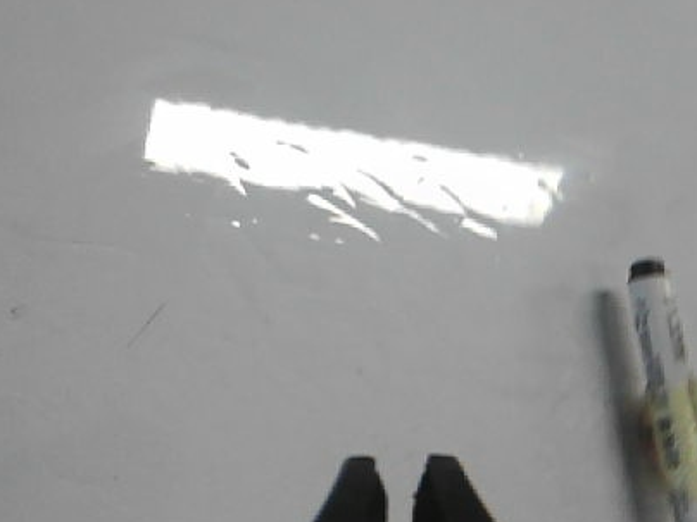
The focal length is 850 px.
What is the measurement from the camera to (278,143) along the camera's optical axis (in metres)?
0.30

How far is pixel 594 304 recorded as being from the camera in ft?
1.09

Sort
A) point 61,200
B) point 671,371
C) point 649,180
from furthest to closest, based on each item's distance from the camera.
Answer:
1. point 649,180
2. point 671,371
3. point 61,200

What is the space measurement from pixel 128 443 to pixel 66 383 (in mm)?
25

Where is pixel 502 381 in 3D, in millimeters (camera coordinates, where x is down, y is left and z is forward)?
(44, -57, 309)

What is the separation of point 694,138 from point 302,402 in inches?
8.52

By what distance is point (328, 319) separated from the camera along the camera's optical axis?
0.955ft

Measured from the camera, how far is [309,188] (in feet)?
0.99

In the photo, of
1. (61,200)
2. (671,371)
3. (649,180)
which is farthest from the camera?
(649,180)

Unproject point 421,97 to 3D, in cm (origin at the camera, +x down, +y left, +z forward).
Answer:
(-6.3, -2.8, 32.5)

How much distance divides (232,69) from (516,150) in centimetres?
11.5

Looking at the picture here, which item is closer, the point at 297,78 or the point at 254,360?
the point at 254,360

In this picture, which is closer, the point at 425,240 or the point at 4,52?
the point at 4,52

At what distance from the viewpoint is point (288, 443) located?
10.88 inches

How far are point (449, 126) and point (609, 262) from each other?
86 millimetres

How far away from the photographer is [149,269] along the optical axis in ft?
0.90

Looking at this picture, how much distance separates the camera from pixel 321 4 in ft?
1.05

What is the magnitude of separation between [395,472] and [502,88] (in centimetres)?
15.8

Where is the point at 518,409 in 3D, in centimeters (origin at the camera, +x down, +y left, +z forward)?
(5.5, -6.2, 30.9)

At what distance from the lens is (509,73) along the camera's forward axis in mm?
343

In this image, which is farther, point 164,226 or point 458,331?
point 458,331

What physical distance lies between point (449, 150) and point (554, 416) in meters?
0.11

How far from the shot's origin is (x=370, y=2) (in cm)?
32.7
